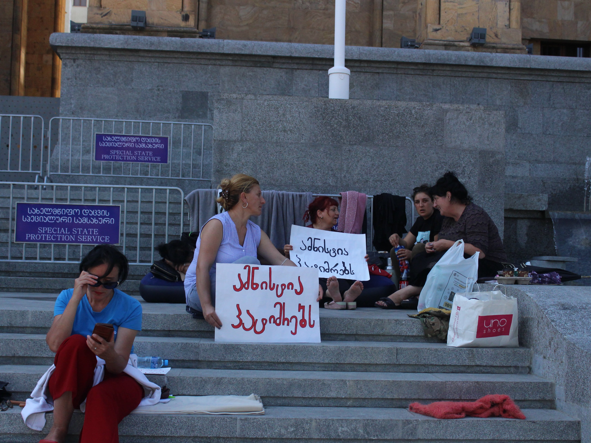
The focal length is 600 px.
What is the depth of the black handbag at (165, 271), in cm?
634.0
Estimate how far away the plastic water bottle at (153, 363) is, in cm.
449.6
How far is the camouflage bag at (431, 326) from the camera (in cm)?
501.6
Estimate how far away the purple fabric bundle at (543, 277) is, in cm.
600.0
